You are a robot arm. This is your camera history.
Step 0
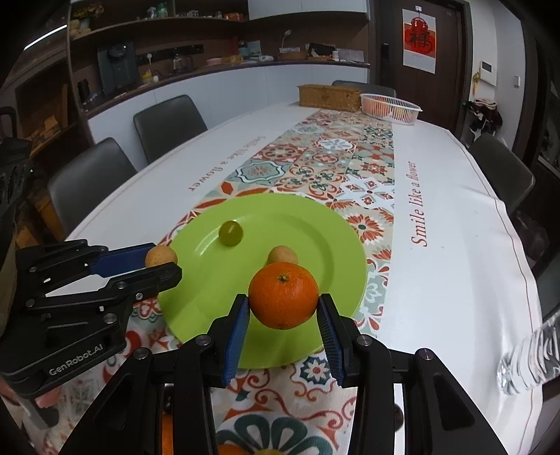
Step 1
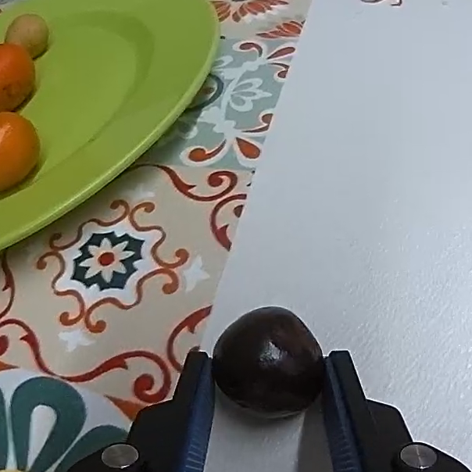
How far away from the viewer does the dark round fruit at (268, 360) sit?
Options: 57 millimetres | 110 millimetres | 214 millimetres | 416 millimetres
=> 110 millimetres
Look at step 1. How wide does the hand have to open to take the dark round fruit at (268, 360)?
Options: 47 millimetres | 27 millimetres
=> 27 millimetres
